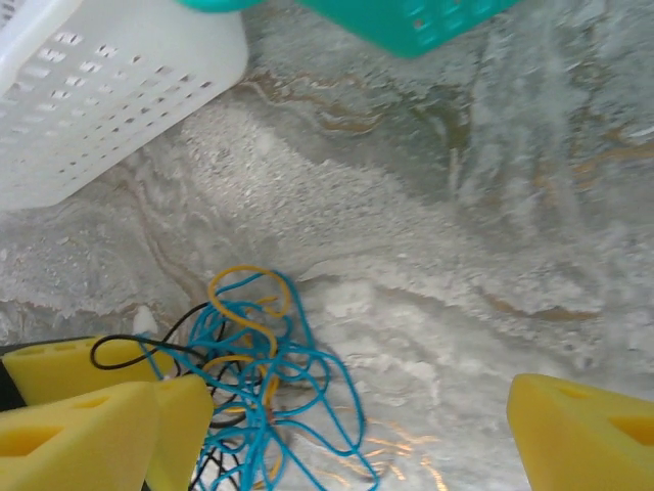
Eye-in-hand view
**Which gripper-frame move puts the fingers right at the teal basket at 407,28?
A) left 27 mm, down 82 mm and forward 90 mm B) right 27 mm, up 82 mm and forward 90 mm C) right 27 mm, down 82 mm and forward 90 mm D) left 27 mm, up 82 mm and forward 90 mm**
B

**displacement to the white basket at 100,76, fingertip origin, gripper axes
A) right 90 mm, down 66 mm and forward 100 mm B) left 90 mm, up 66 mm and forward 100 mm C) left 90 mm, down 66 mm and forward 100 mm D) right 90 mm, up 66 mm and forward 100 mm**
B

